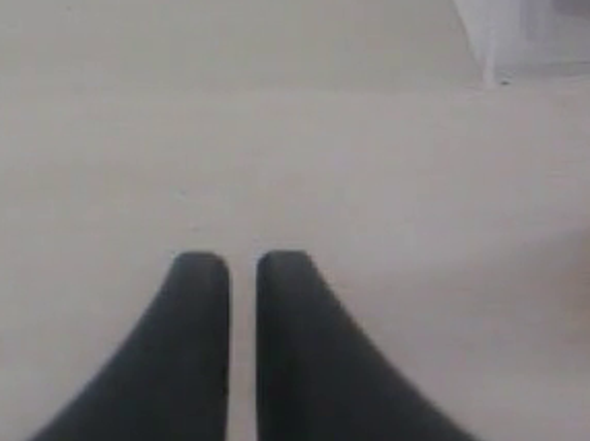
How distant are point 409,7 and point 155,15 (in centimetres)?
13.6

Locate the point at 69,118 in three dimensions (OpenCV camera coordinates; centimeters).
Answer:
(-10.5, -4.7, 46.5)

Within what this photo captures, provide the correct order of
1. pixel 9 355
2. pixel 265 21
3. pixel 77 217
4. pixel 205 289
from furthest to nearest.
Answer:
pixel 265 21
pixel 77 217
pixel 9 355
pixel 205 289

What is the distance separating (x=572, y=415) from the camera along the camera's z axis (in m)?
0.34

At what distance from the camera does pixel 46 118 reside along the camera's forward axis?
0.47m

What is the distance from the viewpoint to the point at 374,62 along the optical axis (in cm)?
49.1

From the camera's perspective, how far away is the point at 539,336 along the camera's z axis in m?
0.36

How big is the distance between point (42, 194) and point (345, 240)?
5.11 inches

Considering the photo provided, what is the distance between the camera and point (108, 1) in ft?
1.80

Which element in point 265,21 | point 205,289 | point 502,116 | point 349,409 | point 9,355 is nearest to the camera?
point 349,409

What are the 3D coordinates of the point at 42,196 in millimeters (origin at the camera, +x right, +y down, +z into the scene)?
(-106, -10, 424)

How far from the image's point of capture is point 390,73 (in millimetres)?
484

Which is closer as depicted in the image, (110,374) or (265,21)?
(110,374)

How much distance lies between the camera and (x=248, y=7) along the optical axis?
537mm

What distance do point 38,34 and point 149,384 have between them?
47.0 cm

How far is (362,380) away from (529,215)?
329mm

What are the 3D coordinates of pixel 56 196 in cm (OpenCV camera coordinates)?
(-10.0, -1.0, 42.4)

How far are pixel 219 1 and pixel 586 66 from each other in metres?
0.20

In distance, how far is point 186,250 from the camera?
397mm

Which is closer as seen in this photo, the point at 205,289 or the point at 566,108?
the point at 205,289

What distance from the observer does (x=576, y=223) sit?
1.319 feet

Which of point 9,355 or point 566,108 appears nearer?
point 9,355

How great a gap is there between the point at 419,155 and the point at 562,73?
0.295 ft
